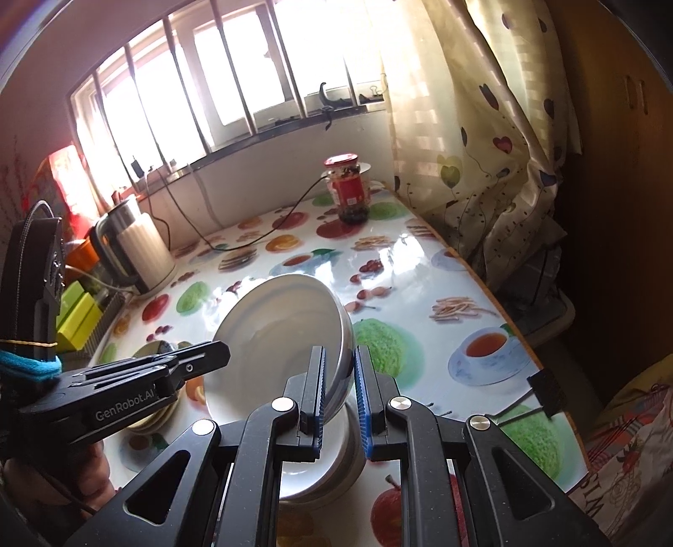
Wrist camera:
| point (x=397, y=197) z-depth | 576 mm |
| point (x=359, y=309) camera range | 332 mm |
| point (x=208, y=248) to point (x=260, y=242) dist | 176 mm |
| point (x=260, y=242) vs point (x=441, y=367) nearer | point (x=441, y=367) |
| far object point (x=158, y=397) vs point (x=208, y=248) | point (x=208, y=248) |
